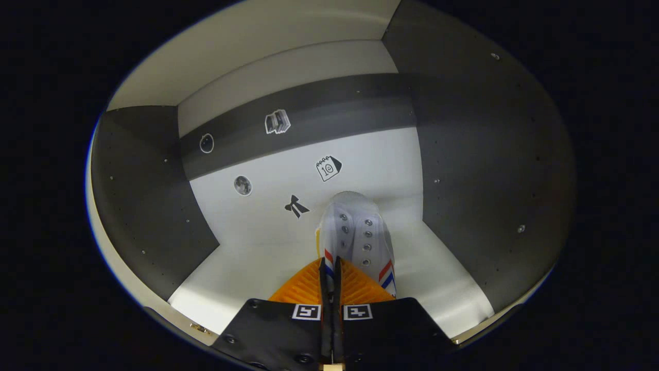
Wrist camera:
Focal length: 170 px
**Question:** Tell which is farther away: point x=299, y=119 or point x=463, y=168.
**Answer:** Point x=299, y=119

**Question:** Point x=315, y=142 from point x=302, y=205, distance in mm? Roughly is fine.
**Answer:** Approximately 124 millimeters

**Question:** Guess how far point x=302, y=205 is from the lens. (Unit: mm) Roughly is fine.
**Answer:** Approximately 287 millimeters

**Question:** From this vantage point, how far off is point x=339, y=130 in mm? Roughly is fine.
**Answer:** Approximately 245 millimeters

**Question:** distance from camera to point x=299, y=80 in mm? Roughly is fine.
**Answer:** Approximately 217 millimeters

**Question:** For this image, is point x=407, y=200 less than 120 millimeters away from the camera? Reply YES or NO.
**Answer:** NO

